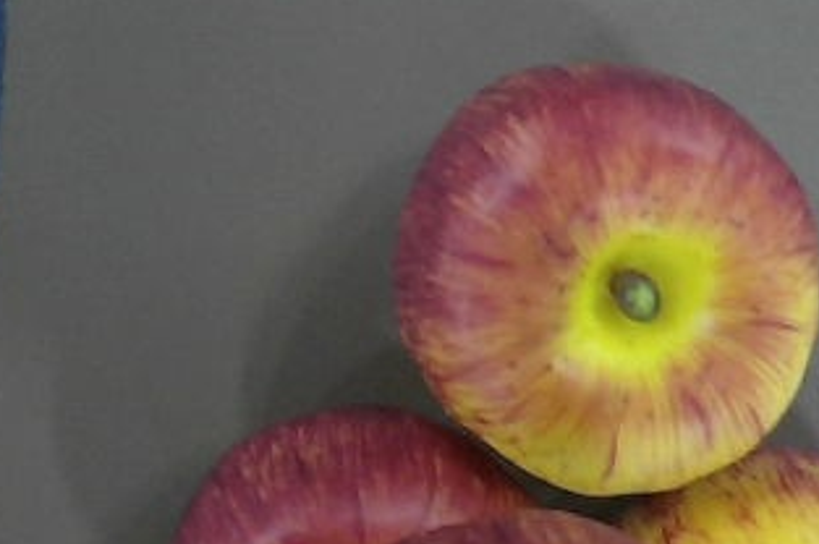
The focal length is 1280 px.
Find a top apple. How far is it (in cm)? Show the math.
Location: (608, 249)
Endpoints: (608, 66), (608, 493)
Size in the image = 493 - 66 = 427 px
Actual size ≈ 6.3 cm
Distance = focal length × actual size / size in the image = 1280 × 6.3 / 427 = 18.9 cm
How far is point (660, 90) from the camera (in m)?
0.192
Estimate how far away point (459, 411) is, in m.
0.190
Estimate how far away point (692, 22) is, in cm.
23.9
